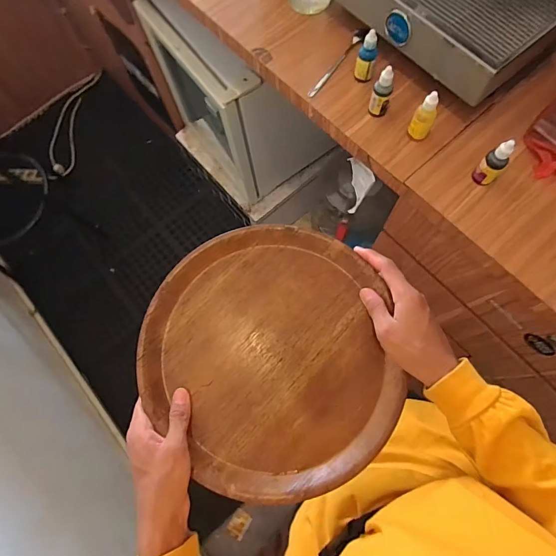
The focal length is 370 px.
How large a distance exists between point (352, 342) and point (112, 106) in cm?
186.0

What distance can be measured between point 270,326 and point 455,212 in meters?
0.328

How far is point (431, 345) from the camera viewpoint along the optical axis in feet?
1.191

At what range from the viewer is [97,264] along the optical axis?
1.591 meters

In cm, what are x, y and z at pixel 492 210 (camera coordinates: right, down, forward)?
(31.3, -9.8, 54.0)

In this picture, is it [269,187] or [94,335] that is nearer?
[269,187]

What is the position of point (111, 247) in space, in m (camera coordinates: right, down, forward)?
(-0.727, -0.134, 1.609)

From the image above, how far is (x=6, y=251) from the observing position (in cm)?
149.0

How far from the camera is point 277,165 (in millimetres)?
1276

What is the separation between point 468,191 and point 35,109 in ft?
6.673

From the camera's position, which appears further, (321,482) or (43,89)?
(43,89)

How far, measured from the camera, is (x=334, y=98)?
0.625 metres

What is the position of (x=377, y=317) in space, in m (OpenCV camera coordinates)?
(0.109, 0.043, 0.404)

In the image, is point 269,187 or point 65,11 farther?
point 65,11

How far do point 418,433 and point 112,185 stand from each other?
1639mm

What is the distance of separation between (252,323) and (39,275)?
57.05 inches

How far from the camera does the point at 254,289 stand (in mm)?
444

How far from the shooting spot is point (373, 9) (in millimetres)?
572

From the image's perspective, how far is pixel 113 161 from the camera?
67.89 inches

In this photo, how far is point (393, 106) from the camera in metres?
0.608

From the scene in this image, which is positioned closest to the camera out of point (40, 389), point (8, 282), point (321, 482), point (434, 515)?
point (434, 515)

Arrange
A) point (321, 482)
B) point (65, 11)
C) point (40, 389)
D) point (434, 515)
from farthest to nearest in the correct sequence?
point (65, 11) > point (40, 389) > point (321, 482) > point (434, 515)

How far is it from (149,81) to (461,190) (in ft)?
3.933
